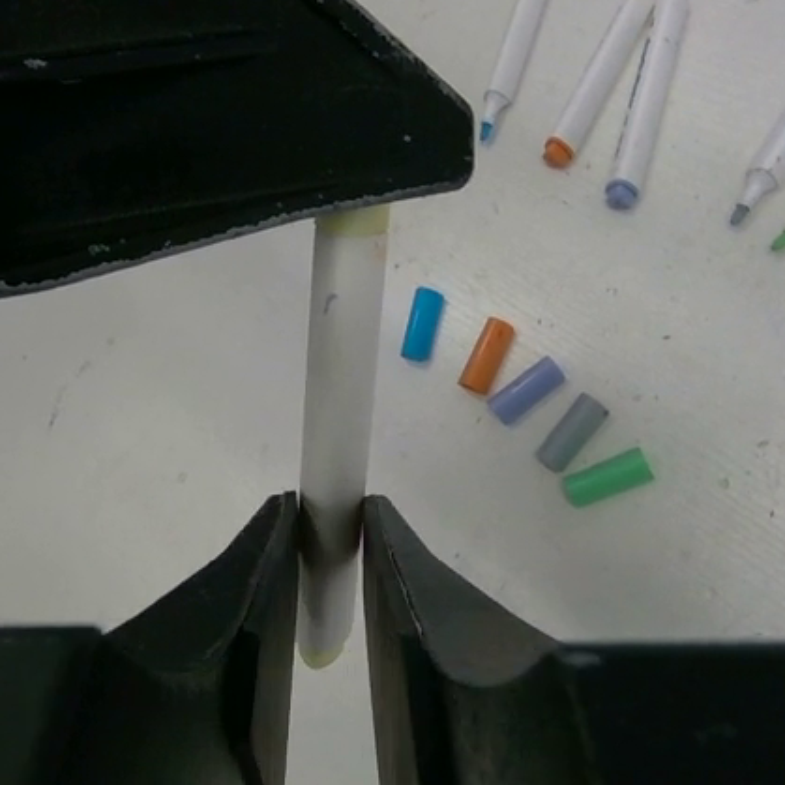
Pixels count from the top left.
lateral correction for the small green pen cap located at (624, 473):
right 10.7 centimeters
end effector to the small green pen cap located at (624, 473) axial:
6.6 centimeters
